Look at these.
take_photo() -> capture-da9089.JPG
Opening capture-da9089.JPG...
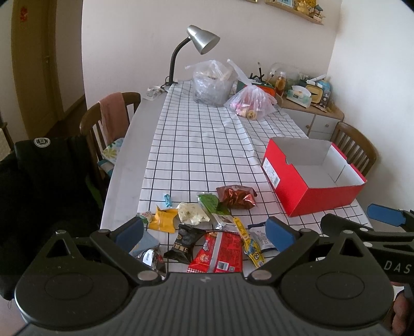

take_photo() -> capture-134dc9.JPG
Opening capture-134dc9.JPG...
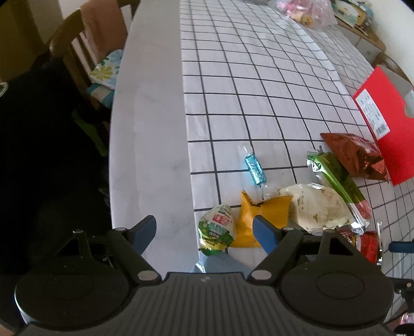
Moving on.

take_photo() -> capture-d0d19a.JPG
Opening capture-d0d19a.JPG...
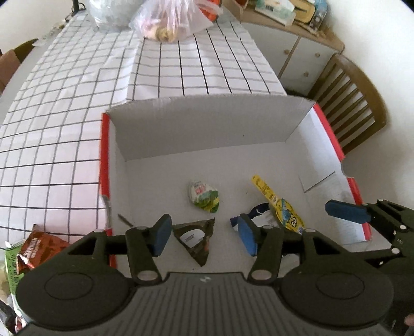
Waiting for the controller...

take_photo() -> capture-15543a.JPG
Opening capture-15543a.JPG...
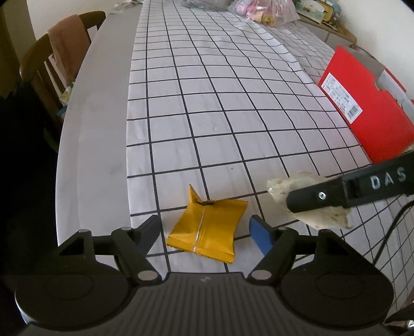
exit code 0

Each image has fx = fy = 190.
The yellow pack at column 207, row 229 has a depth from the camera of 14.7 centimetres.
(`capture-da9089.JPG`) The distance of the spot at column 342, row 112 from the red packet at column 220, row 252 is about 142.2 centimetres.
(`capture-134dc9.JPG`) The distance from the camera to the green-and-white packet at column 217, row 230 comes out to 16.3 centimetres.
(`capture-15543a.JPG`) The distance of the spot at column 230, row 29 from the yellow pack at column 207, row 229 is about 48.7 centimetres.
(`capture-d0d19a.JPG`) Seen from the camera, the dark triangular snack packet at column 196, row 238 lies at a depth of 19.7 centimetres.
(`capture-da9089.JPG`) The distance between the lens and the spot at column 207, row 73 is 86.1 centimetres.
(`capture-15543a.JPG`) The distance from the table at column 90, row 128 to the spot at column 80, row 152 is 3.5 centimetres.
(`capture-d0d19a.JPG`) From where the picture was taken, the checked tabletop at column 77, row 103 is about 29.8 centimetres away.
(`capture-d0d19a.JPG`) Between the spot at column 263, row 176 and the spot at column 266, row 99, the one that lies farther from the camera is the spot at column 263, row 176.
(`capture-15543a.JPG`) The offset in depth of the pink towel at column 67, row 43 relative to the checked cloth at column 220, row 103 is 17.2 centimetres.
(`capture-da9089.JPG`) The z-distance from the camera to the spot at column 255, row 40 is 103.9 centimetres.
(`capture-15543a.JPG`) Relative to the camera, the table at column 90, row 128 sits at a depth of 20.2 centimetres.
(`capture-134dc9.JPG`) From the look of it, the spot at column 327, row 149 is 23.4 centimetres from the camera.
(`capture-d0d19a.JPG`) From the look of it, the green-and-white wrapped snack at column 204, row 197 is 24.5 centimetres from the camera.
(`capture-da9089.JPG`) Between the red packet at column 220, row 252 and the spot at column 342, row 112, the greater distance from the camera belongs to the spot at column 342, row 112.
